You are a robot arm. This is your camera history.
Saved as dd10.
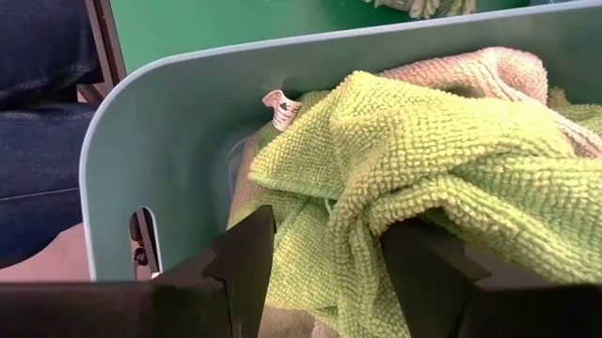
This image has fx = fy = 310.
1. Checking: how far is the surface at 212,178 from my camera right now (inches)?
9.1
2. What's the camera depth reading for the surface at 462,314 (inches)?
2.5
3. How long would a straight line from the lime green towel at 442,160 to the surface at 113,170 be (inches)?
5.4
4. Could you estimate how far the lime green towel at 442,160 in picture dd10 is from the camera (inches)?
3.4
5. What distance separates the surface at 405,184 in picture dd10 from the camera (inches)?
3.5
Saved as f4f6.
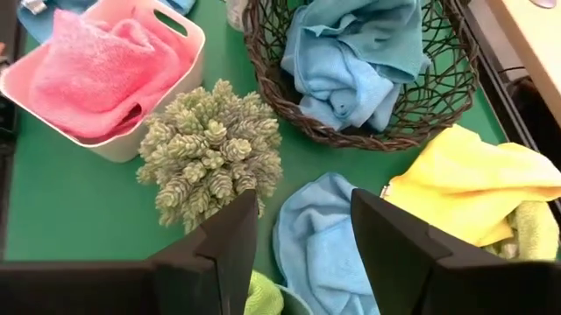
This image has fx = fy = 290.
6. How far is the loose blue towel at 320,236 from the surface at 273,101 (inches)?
6.6
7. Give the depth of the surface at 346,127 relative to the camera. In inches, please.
14.2
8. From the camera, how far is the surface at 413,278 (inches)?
2.7
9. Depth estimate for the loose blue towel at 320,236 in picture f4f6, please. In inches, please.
13.3
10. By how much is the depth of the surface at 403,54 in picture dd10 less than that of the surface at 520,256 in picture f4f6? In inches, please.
8.5
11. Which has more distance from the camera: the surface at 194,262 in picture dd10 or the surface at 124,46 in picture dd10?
surface at 124,46 in picture dd10
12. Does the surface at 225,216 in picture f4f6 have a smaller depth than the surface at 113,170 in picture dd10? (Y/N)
Y
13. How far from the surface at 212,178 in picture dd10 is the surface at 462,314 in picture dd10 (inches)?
7.8
